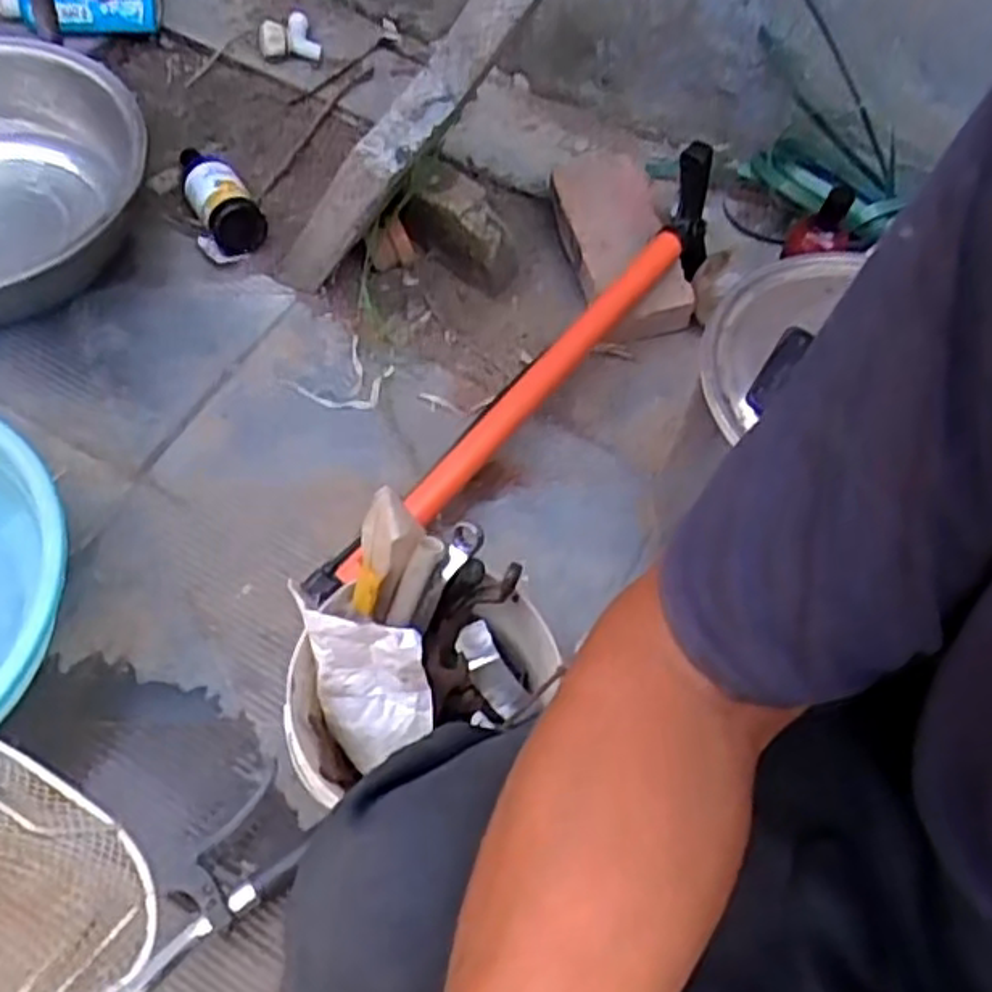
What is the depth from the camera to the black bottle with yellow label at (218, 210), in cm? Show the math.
Edge pixels: (188, 148), (253, 252)
Physical size across the line of sight ≈ 14.9 cm
Size in pixels = √((253 − 188)² + (252 − 148)²) = 123 px
Focal length ≈ 900 px
Depth = focal length × physical size / size in pixels = 900 × 14.9 / 123 = 109.0 cm
